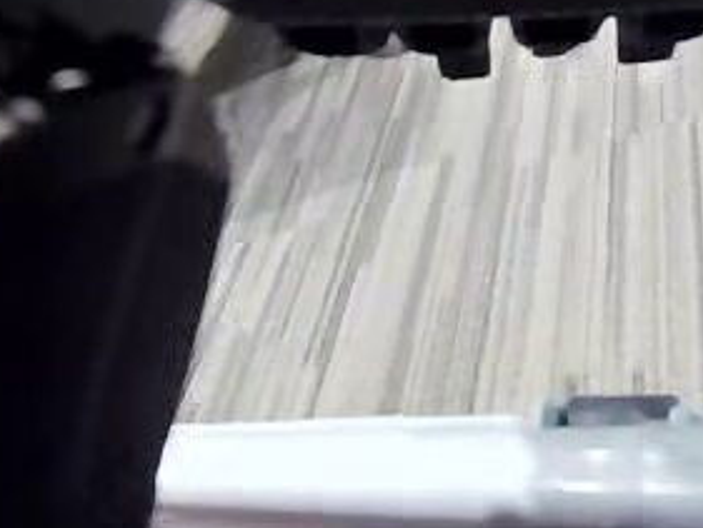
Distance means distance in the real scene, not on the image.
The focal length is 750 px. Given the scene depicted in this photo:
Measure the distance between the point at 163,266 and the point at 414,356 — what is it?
0.922 meters

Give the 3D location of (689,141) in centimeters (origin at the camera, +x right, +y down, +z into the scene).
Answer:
(41.5, -14.8, 88.1)

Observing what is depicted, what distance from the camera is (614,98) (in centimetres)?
99.5

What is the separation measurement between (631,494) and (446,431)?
0.048 metres

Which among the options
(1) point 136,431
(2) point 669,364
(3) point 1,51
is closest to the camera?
(3) point 1,51

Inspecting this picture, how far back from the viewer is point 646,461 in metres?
0.142

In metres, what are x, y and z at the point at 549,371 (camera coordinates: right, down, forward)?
(0.223, 0.120, 0.847)

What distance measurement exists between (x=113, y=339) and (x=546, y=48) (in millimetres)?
64

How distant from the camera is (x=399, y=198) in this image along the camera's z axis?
1.164 meters

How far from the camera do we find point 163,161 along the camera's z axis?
0.216 ft

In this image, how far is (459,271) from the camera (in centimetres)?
100.9

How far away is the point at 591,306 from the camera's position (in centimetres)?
85.2

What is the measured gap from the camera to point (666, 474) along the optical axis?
5.42 inches

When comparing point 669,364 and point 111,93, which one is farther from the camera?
point 669,364

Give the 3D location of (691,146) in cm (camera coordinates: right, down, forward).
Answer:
(41.5, -14.1, 87.7)

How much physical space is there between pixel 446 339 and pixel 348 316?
0.594 feet

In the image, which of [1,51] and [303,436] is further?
[303,436]

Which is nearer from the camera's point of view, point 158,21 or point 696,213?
point 158,21

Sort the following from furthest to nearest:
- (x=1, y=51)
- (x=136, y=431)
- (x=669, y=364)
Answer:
1. (x=669, y=364)
2. (x=136, y=431)
3. (x=1, y=51)

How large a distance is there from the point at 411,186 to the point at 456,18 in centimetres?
109.3

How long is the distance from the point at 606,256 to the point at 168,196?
0.866 meters

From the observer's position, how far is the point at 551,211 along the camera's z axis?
962 millimetres

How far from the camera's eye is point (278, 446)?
0.200 m
